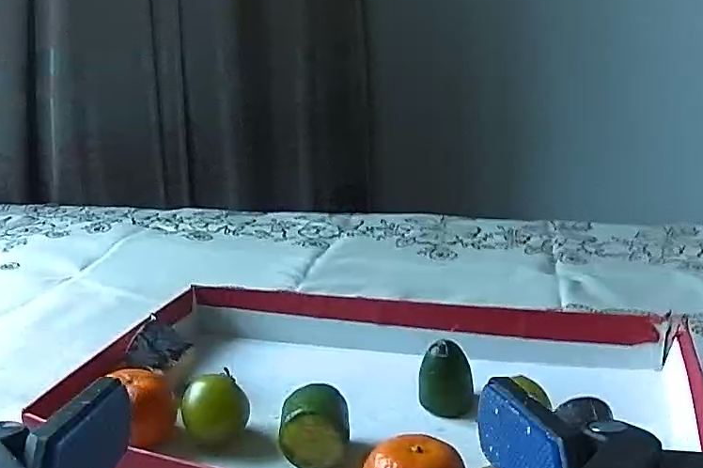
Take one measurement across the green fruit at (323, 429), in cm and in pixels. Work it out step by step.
Real size ~ 3.2 cm
Edges: (279, 429), (349, 429)
Size in pixels = 349 - 279 = 70 px
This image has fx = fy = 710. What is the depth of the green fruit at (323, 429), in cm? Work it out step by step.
Depth = focal length * real size / size in pixels = 710 * 3.2 / 70 = 32.5 cm
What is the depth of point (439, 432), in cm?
34.6
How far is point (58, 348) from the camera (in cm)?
45.7
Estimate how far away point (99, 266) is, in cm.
61.7
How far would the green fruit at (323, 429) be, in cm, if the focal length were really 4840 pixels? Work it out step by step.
Depth = focal length * real size / size in pixels = 4840 * 3.2 / 70 = 221.3 cm
